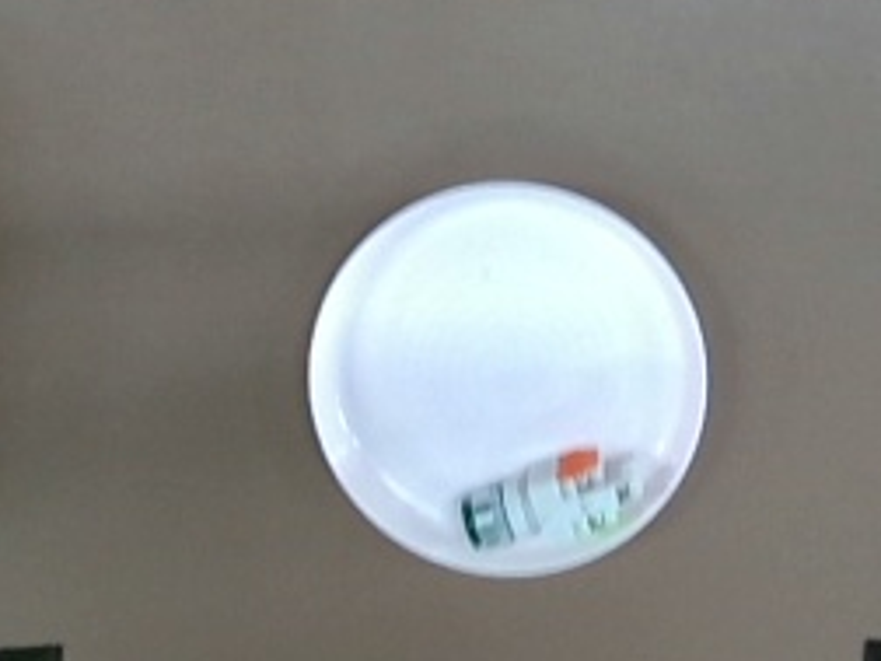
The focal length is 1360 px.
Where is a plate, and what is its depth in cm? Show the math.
Pixel: (501, 330)
Opposite edges: (309, 379), (704, 379)
Size in the image = 704 - 309 = 395 px
True size ≈ 18.4 cm
Distance = focal length × true size / size in the image = 1360 × 18.4 / 395 = 63.4 cm
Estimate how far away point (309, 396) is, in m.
0.633
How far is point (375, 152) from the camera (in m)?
0.637
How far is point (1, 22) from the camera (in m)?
0.639
